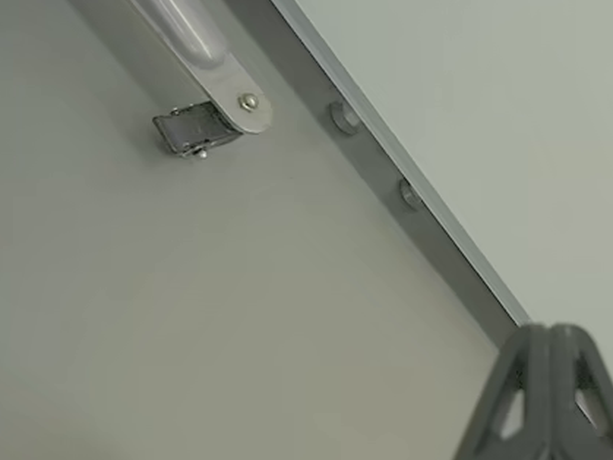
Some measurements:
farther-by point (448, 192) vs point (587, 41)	148 mm
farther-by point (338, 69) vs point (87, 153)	94 mm
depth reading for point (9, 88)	575 mm
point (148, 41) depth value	657 mm
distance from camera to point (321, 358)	648 mm
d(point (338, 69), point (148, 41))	155 mm
